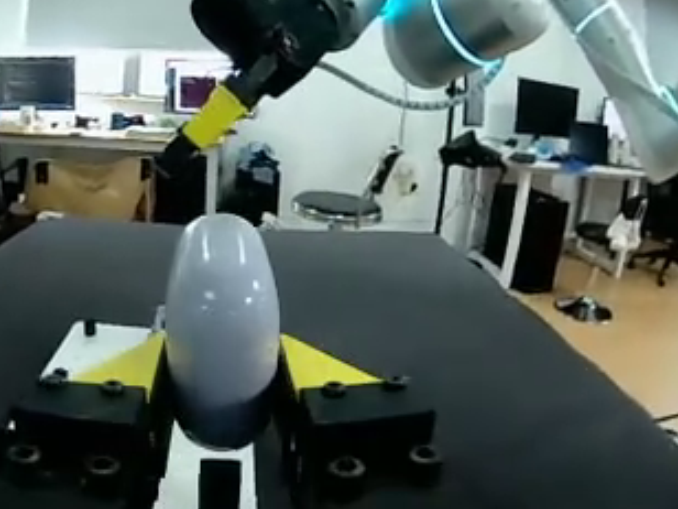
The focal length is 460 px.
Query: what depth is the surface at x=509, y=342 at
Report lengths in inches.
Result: 17.8 inches
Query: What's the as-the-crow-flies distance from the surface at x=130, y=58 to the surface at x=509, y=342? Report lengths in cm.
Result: 281.9 centimeters
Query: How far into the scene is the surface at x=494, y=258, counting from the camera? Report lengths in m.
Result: 2.726 meters
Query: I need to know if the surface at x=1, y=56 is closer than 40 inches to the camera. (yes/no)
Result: No
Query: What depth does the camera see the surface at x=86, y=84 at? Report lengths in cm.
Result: 247.4 centimeters
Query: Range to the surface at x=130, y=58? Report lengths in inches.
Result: 97.9 inches
